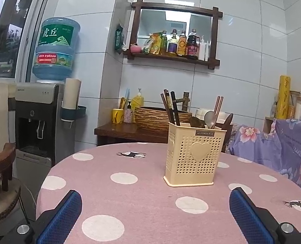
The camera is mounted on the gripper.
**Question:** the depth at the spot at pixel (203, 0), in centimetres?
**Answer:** about 132.6 cm

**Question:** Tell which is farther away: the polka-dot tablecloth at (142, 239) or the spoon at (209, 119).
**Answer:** the spoon

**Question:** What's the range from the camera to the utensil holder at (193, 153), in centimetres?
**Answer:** about 42.8 cm

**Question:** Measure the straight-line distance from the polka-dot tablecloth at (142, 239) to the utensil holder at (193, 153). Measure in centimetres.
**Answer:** about 24.5 cm

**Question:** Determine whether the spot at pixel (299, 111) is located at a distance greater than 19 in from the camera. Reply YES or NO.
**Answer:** YES

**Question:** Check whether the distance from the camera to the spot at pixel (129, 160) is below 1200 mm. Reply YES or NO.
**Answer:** YES

